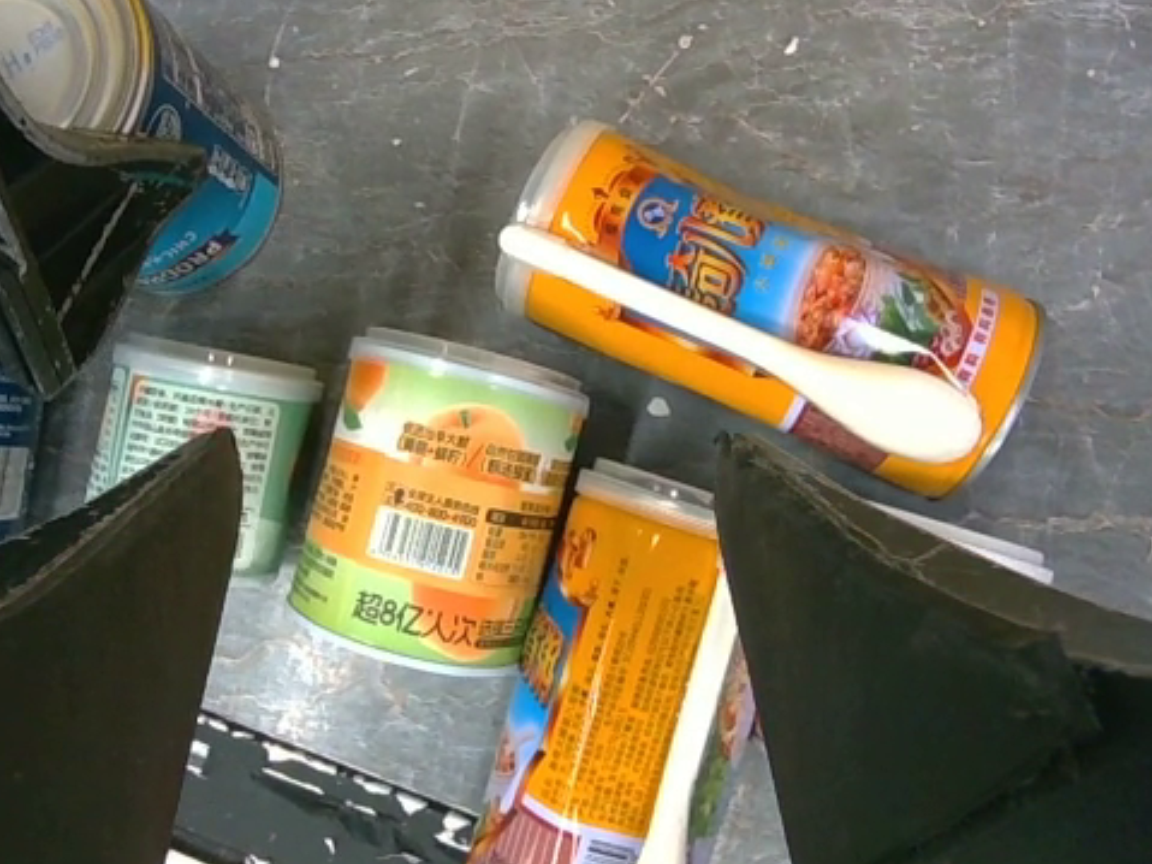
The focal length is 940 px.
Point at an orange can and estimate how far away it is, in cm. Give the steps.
Position in the image: (756, 261)
Endpoints: (518, 211), (1015, 412)
Span in the image = √((1015 − 518)² + (412 − 211)²) = 536 px
Physical span ≈ 14.2 cm
Distance = focal length × physical span / span in the image = 940 × 14.2 / 536 = 24.9 cm
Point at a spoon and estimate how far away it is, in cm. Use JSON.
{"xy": [905, 410], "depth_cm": 24.0}
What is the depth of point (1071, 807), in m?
0.061
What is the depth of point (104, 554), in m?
0.098
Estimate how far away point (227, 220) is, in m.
0.315
